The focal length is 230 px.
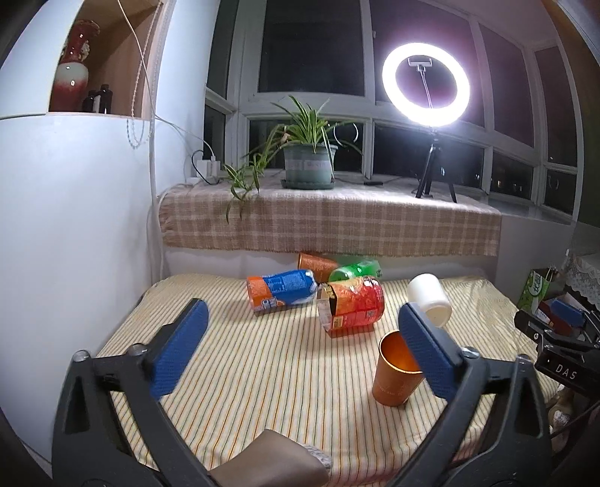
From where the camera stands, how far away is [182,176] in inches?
24.00

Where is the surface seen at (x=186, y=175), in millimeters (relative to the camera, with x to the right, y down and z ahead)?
(-355, -192, 635)

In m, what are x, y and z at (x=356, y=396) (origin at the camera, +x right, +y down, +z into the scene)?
(0.068, 0.197, 0.231)

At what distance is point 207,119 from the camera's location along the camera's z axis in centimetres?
84.5

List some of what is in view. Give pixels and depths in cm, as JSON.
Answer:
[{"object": "orange metal cup", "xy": [393, 369], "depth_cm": 18.6}, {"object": "striped bed cover", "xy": [281, 374], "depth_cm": 26.7}]

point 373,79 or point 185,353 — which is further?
point 373,79

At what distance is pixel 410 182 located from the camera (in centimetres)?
116.9

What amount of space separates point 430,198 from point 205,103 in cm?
85.5

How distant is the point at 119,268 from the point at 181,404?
32.1 cm

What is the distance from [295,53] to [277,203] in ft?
3.50

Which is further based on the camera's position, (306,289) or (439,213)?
(439,213)

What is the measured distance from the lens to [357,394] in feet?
0.77

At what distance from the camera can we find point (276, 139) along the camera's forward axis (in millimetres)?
502

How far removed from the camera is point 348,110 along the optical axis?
105.5 centimetres

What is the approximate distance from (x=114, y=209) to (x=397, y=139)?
4.244 ft

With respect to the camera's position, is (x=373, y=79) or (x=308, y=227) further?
(x=373, y=79)

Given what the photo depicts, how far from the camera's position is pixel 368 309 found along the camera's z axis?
13.00 inches

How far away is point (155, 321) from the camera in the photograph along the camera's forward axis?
0.34 m
